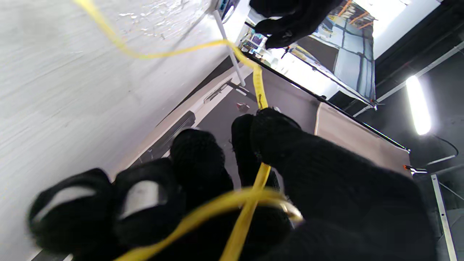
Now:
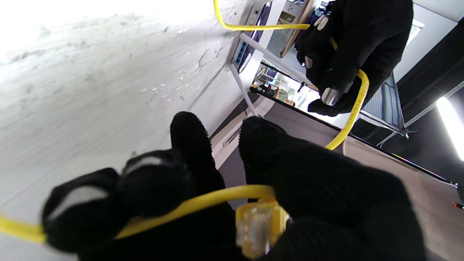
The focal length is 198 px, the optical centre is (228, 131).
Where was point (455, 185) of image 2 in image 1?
[408, 150]
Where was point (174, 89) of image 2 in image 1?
[155, 23]
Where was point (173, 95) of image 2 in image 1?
[154, 31]
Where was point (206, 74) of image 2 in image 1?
[188, 15]
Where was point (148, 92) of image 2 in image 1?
[127, 19]
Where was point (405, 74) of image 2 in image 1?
[384, 52]
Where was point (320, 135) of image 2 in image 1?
[298, 100]
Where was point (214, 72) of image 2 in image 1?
[198, 16]
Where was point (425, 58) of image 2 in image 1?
[404, 37]
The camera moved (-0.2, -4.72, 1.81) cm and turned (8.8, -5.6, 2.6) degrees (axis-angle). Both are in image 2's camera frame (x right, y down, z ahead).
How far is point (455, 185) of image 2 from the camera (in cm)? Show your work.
In image 1: (408, 150)
Lens distortion: too large to triangulate
Depth: about 99.4 cm
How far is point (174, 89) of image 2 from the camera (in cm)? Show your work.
In image 1: (155, 23)
Lens distortion: small
Without the rotation = (155, 23) rotated by (-8.8, 5.6, -2.6) degrees = (177, 65)
Shift in y = 65 - 89 = -24 px
Pixels from centre = 65 - 131 = -66 px
Depth = (focal length * move down - pixels from centre * move ahead) / shift = (198 * (-4.72) - (-66) * 1.81) / (-24) = (-934.56 - (-119.46)) / (-24) = -815.1 / (-24) = 34.0 cm
